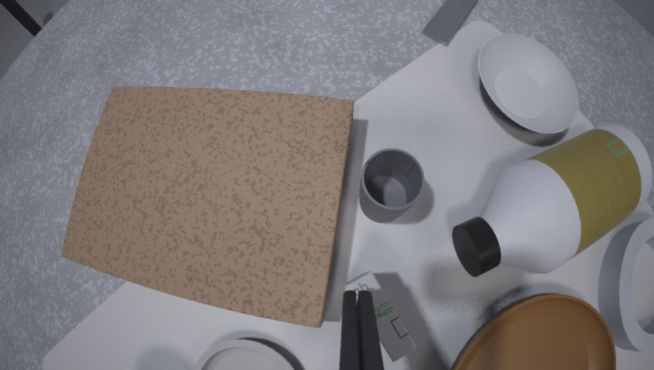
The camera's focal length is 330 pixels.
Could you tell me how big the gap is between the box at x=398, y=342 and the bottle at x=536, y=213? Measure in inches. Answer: ~1.9 inches
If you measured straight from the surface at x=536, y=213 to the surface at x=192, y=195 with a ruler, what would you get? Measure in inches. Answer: ~7.3 inches
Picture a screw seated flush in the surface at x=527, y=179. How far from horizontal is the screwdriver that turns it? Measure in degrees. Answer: ~38 deg
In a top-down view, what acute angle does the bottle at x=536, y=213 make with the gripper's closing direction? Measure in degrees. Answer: ~21 deg
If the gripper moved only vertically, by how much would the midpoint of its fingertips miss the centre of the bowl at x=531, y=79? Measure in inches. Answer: ~7.5 inches
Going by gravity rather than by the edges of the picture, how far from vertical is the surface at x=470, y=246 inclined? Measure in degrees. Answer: ~1 deg
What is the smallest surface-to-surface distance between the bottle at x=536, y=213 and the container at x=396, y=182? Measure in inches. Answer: ~1.0 inches
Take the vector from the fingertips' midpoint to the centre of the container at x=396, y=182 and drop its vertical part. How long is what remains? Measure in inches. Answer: ~2.3 inches
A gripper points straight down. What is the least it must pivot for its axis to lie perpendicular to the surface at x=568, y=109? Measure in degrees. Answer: ~46 deg
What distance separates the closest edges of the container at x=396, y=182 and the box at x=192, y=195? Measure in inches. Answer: ~0.4 inches
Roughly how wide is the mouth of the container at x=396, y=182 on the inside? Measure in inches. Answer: ~1.2 inches
